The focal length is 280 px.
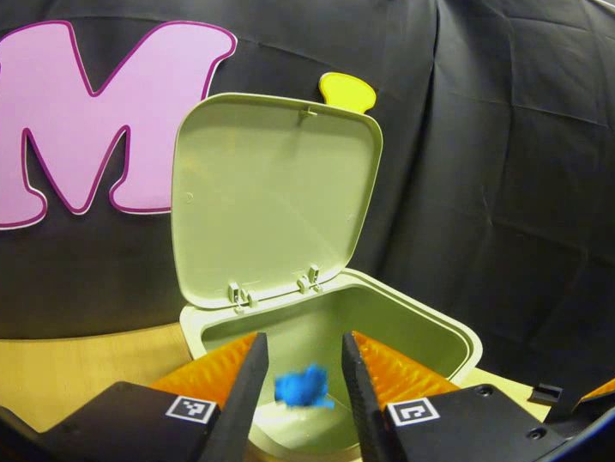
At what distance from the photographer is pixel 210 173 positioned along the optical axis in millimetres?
177

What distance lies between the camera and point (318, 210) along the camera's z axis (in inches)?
10.03

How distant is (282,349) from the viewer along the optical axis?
338 mm

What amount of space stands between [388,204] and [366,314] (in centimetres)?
52.3

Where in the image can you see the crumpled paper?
(304, 389)

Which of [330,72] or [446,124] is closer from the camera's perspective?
[330,72]

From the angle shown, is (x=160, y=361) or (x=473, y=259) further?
(x=473, y=259)

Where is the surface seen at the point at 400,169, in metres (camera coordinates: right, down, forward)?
(0.269, -0.195, 0.735)

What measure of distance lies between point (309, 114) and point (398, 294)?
8.52 inches

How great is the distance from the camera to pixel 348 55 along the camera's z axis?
426 mm

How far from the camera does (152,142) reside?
285mm

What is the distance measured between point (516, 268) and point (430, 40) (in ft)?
2.596

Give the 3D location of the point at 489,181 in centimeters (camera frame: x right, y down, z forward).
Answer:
(51.4, -14.6, 64.1)

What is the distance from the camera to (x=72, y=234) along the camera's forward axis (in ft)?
0.871

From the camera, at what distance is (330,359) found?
372 millimetres

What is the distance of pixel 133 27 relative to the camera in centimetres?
18.9

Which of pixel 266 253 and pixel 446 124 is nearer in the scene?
pixel 266 253

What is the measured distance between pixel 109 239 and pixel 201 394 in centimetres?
32.9
